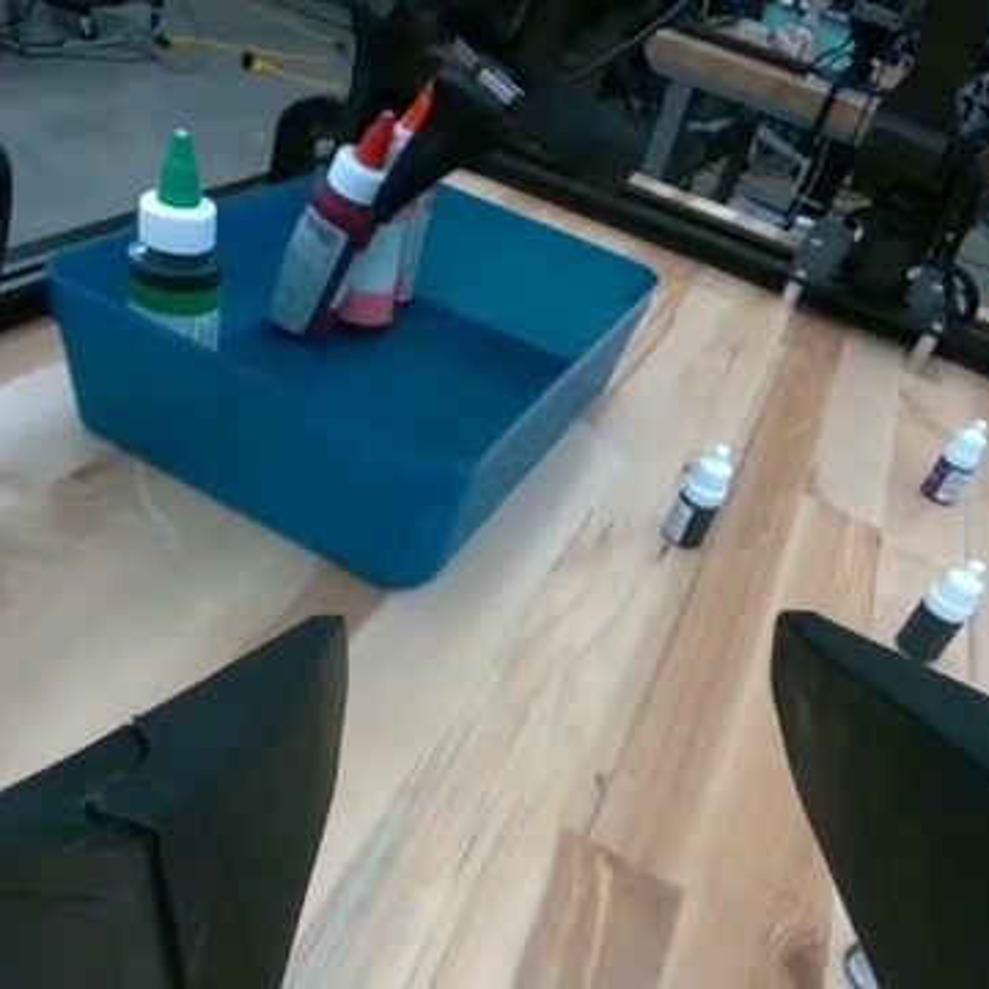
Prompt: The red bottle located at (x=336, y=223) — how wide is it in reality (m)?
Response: Roughly 0.03 metres.

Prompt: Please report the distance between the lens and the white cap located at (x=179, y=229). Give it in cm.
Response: Roughly 32 centimetres.

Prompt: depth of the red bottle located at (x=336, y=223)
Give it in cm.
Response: Roughly 42 centimetres.

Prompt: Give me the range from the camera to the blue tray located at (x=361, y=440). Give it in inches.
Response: Roughly 12 inches.

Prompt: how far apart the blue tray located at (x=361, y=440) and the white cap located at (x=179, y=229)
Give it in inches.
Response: Roughly 4 inches.

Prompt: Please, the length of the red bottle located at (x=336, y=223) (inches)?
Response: Roughly 5 inches.

